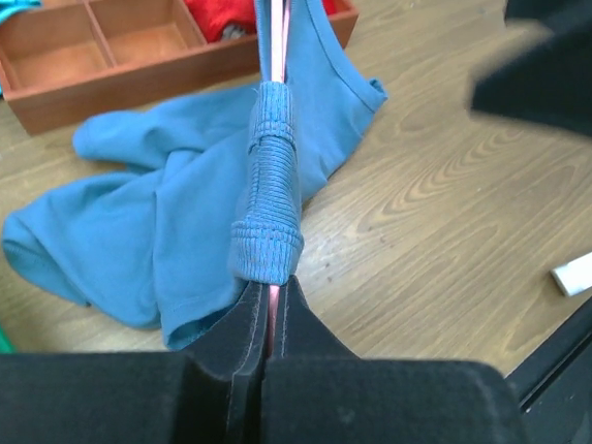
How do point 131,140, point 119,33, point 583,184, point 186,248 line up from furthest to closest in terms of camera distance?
point 583,184 → point 119,33 → point 131,140 → point 186,248

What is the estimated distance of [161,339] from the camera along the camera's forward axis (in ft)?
1.036

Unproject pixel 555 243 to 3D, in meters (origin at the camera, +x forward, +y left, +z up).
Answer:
(0.433, -0.280, -0.023)

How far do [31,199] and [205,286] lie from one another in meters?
0.173

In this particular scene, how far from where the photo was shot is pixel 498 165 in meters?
0.460

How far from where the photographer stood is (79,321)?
30.9cm

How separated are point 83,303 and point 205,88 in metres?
0.240

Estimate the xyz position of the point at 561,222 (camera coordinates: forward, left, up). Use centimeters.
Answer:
(44.6, -29.5, -0.1)

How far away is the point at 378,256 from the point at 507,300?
0.138 metres

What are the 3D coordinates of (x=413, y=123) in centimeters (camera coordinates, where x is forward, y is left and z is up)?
(45.9, -13.3, 11.1)

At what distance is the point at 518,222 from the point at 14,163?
1.618 ft

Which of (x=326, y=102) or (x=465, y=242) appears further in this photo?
(x=465, y=242)

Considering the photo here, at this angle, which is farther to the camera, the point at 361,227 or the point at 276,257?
the point at 361,227

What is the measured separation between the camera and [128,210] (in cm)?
34.3

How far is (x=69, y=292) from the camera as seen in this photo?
1.029 ft

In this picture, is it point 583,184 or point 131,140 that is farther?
point 583,184

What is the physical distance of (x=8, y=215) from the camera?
30.9 cm

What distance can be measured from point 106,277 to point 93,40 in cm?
25.2

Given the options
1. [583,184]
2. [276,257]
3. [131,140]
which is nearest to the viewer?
[276,257]

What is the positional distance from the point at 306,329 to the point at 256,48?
37.5cm

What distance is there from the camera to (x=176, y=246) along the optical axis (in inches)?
12.17

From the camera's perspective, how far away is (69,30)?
388mm

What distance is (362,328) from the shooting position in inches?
13.87
